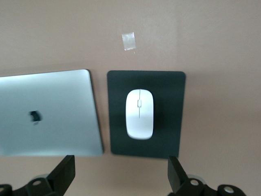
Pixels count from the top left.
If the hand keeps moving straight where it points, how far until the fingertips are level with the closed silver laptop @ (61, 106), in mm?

201

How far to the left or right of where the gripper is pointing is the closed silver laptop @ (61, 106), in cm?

left 15.2

